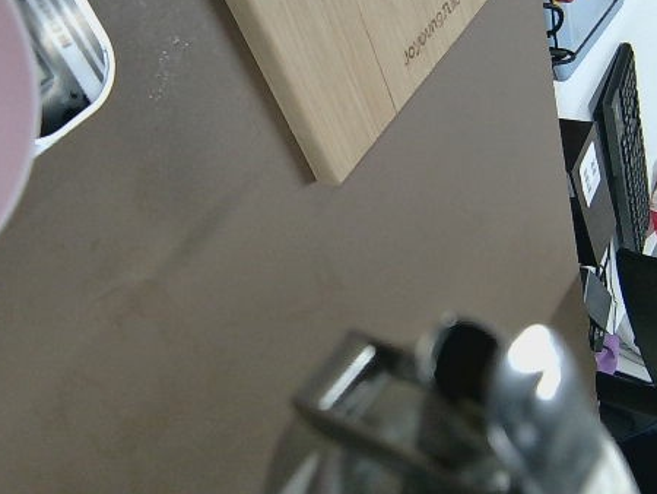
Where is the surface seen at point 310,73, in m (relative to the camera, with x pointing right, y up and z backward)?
(-0.009, 0.086, -0.334)

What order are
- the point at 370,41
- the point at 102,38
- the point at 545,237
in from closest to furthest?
the point at 102,38, the point at 370,41, the point at 545,237

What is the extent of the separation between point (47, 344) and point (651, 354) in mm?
907

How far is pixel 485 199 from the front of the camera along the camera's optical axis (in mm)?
551

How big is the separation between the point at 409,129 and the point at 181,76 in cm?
18.7

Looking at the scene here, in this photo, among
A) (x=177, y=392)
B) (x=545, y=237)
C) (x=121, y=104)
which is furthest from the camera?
(x=545, y=237)

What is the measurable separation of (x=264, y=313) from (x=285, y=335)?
0.025 metres

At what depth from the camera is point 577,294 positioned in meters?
0.789

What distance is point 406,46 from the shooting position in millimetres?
390

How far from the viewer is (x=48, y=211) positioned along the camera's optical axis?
26.4 centimetres

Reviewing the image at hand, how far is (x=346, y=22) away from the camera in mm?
345

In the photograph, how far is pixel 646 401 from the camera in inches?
36.77

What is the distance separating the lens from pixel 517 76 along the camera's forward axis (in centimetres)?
54.6

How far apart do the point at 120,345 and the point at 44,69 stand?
0.420 ft

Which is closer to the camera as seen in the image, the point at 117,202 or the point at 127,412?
the point at 117,202

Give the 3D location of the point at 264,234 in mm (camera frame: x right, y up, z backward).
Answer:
(-34, 7, -359)

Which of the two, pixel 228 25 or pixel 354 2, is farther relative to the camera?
pixel 354 2

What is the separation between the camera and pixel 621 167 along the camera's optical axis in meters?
1.069

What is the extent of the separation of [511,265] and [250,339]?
1.086 ft

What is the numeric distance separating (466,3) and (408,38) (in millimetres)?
69

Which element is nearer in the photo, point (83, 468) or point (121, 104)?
point (121, 104)

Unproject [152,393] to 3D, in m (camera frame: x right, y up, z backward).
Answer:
(-0.083, -0.069, -0.325)

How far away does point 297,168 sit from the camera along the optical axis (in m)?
0.366
